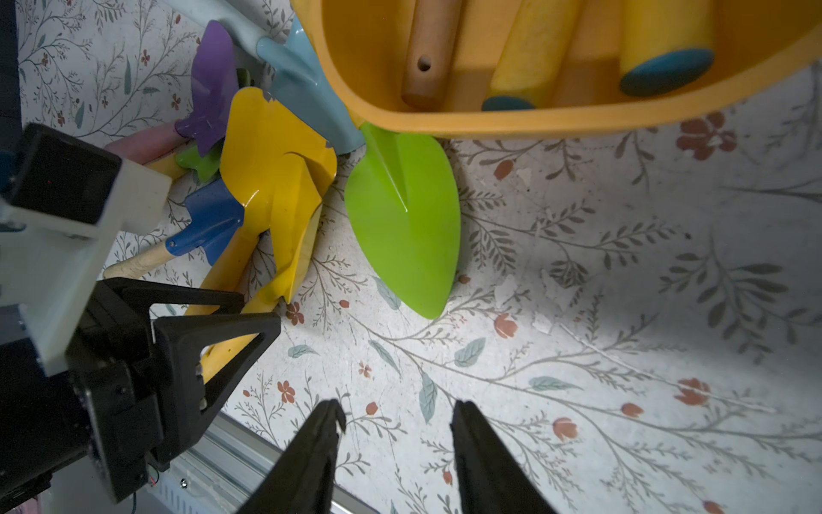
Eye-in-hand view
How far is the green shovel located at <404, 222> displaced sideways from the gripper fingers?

0.003 m right.

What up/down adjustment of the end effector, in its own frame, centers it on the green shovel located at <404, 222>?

0.023 m up.

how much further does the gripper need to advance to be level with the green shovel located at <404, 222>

Around 0.106 m.

